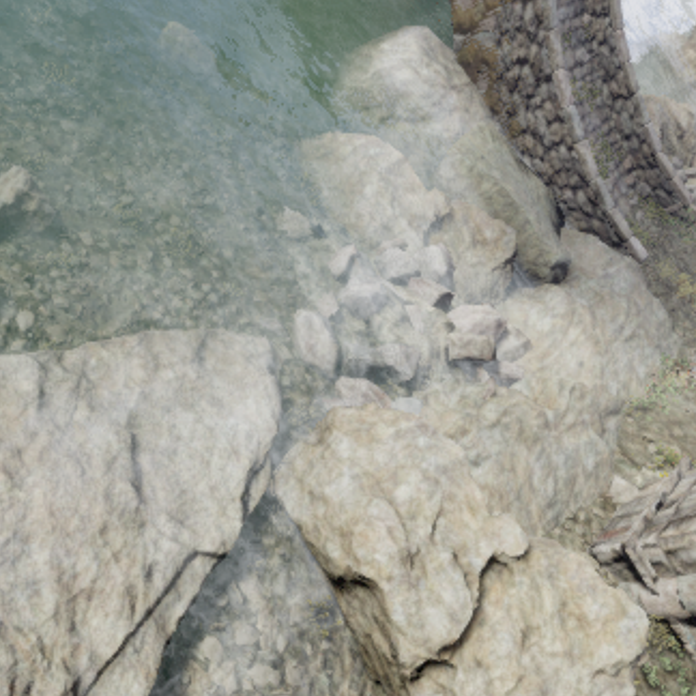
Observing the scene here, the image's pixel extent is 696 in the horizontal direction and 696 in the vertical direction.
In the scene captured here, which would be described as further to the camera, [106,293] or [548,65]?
[548,65]

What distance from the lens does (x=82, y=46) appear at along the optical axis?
10.4 metres

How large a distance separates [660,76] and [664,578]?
914 inches

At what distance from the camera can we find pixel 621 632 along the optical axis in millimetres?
6301

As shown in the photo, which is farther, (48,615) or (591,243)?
(591,243)

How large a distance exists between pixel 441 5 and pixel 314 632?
16.6 metres

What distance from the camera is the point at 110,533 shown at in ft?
19.8

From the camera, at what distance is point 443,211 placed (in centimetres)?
1213

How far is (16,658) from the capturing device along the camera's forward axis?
495cm

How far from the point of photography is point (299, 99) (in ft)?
42.4

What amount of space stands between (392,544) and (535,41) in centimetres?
1113

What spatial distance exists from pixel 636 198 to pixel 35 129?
13637 mm

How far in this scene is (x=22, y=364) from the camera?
659cm

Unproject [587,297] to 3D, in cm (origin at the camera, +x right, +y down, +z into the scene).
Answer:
(423, -87, 1322)

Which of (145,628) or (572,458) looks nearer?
(145,628)

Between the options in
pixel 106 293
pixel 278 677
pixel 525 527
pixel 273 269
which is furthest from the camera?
pixel 273 269

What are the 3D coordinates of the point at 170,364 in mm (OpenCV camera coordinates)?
(-2094, 203, 7782)

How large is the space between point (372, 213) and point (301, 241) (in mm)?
1429

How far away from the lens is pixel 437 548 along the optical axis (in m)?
6.52

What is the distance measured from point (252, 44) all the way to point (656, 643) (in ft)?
38.2

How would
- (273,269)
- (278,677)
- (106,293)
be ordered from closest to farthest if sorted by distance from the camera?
(278,677)
(106,293)
(273,269)

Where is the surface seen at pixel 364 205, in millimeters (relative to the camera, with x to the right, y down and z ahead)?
(180, -2322, 11612)

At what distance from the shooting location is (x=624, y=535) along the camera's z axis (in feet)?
31.3
